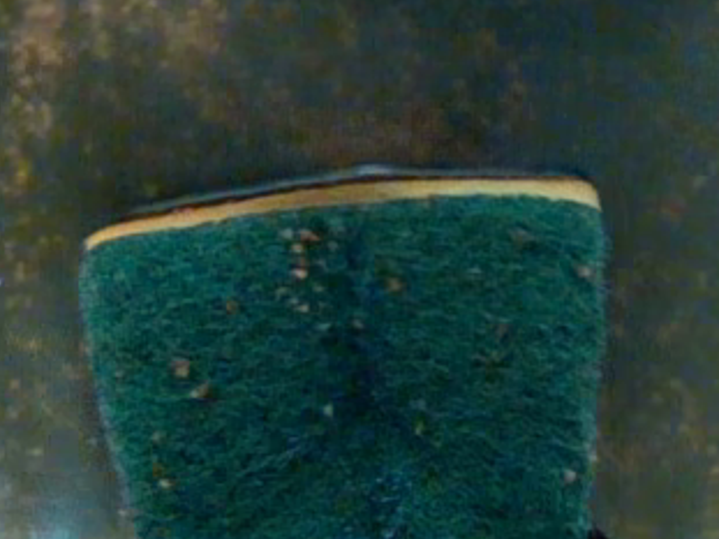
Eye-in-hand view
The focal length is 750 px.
Checking: how far is point column 655, row 142 from my camera right now? It's 10.0cm away.
point column 290, row 456 or point column 130, row 121 nearer to camera I'd say point column 290, row 456.
Along the camera's depth axis, how much farther is point column 327, row 12 than point column 403, row 454? 2.6cm more distance.
i need the depth for point column 132, row 15 That's 9.9cm.
Work out how far point column 498, row 285 is from the camera's viewpoint. Depth: 7.2cm.
